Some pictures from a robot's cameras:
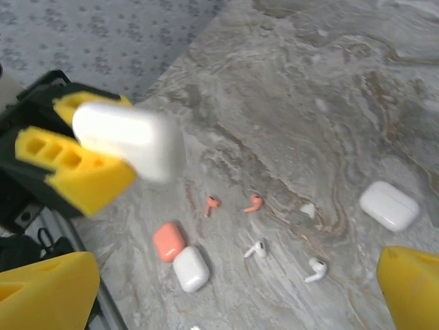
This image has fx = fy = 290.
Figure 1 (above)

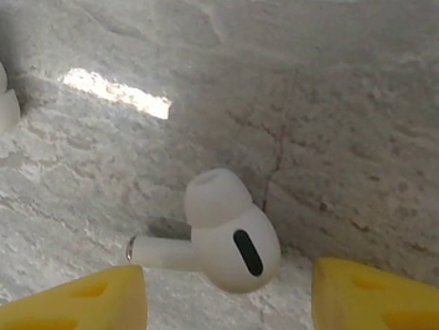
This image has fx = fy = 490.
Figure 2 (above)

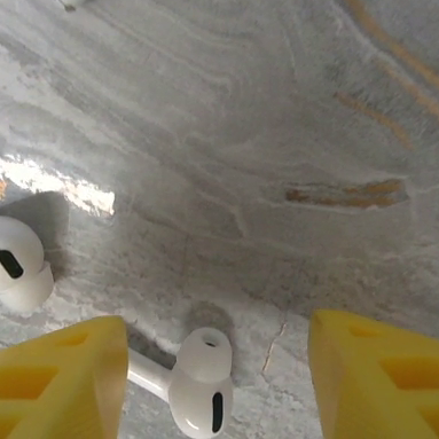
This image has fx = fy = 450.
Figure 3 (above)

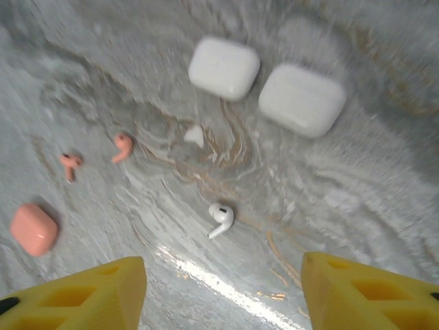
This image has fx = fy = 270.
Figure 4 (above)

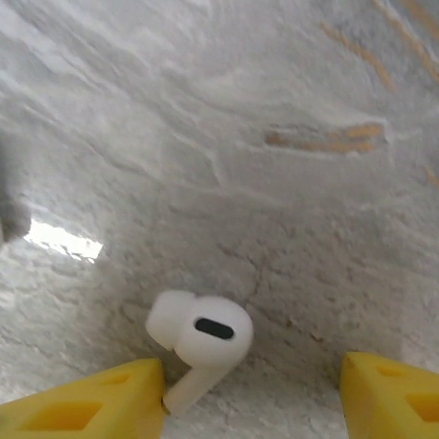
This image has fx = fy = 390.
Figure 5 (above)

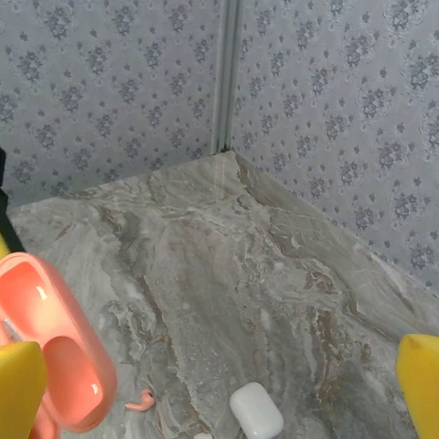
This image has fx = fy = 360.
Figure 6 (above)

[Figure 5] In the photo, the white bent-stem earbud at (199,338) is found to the left of the gripper.
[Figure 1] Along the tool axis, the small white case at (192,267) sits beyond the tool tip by 22.1 centimeters.
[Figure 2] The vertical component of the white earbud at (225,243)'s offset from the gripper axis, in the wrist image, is 1.0 centimeters up.
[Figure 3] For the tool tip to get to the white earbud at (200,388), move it 0.4 centimeters to the left, 1.8 centimeters down and 0.1 centimeters forward.
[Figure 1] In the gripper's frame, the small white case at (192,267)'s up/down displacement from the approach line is 23.9 centimeters down.
